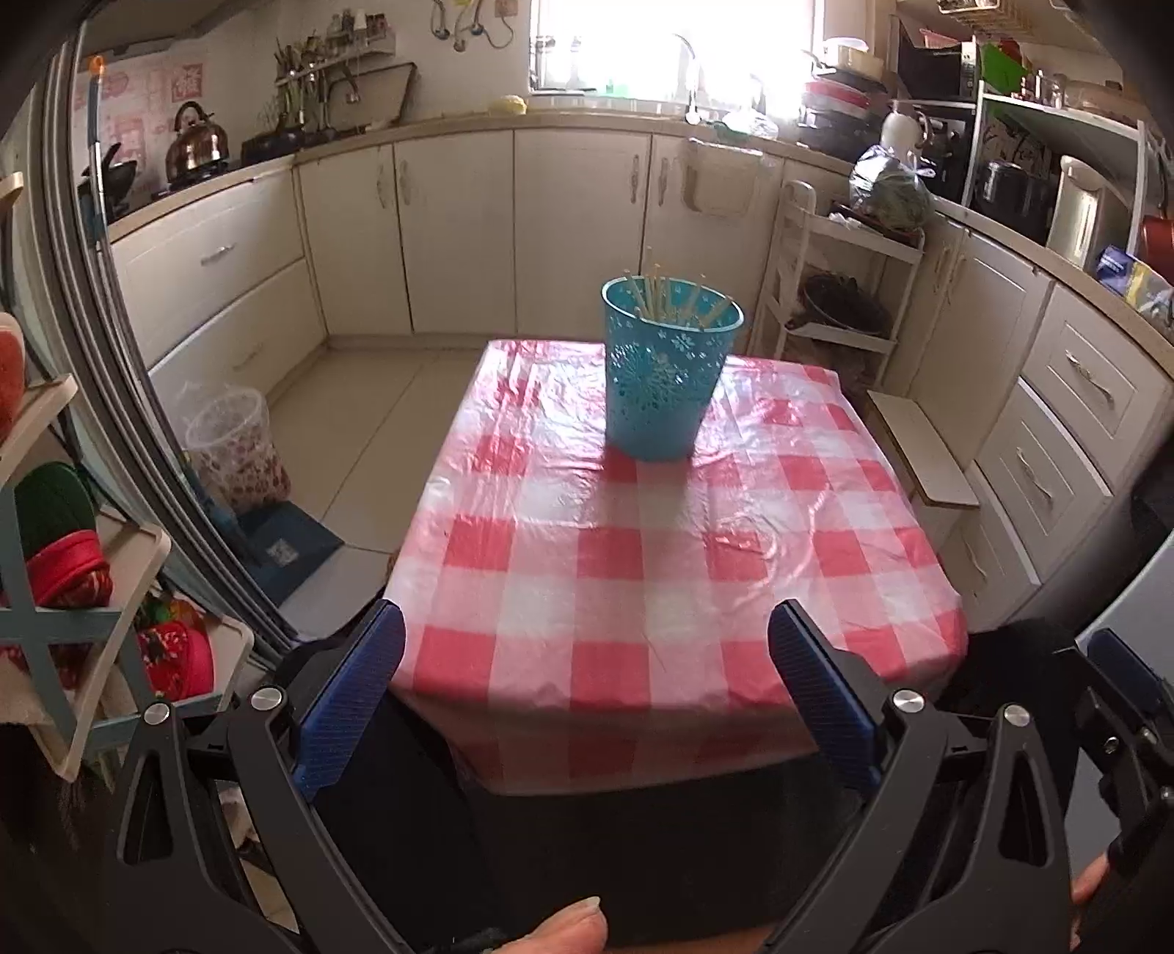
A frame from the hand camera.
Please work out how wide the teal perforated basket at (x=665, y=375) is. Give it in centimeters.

11.2 centimeters

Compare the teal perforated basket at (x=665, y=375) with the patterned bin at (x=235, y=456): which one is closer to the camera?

The teal perforated basket

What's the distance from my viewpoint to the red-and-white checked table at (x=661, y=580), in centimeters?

36.0 centimeters

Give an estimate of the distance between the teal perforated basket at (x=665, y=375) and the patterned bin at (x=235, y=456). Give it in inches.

36.2 inches

